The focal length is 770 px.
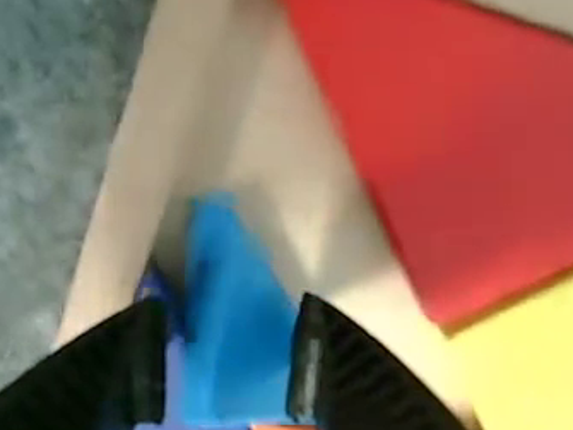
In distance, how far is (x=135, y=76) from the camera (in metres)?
0.109

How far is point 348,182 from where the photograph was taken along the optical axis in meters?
0.126

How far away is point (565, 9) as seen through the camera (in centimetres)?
11.4

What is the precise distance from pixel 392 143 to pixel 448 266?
0.93 inches

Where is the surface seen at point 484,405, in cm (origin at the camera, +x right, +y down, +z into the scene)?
(3.4, 3.3, 13.8)

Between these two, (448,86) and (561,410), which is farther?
(561,410)

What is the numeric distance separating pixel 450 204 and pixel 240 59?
4.0 cm

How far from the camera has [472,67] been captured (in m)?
0.115

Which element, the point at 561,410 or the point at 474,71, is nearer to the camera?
the point at 474,71

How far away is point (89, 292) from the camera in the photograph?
0.119 meters

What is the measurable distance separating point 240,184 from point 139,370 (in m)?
0.033

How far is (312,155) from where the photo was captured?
0.405ft

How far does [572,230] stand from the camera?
12.8cm

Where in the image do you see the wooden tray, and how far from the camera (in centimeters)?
[163,110], 11.0 centimeters

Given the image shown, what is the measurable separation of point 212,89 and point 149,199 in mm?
19

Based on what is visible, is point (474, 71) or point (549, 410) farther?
point (549, 410)

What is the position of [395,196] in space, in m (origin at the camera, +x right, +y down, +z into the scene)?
(0.017, -0.003, 0.121)

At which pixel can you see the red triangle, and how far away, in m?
[490, 179], 0.122 m

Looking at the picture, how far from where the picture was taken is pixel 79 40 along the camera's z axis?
112 millimetres
